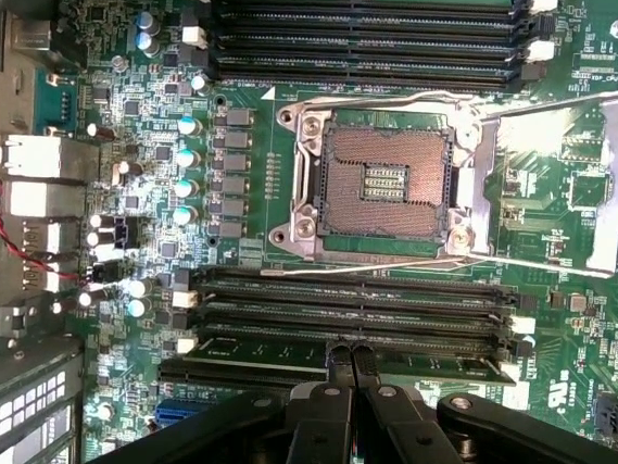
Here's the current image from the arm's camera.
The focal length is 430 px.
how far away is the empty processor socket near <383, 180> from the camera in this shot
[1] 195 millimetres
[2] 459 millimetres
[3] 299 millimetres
[1] 195 millimetres
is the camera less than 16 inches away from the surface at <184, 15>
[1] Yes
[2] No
[1] Yes
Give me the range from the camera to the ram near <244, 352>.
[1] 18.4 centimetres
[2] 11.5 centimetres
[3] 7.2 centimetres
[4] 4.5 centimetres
[1] 18.4 centimetres
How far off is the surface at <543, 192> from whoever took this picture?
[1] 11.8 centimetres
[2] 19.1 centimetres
[2] 19.1 centimetres
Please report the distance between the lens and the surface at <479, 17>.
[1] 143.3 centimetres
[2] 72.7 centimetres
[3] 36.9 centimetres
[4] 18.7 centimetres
[4] 18.7 centimetres
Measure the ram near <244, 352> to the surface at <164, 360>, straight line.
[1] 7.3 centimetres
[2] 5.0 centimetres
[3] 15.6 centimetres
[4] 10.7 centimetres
[2] 5.0 centimetres
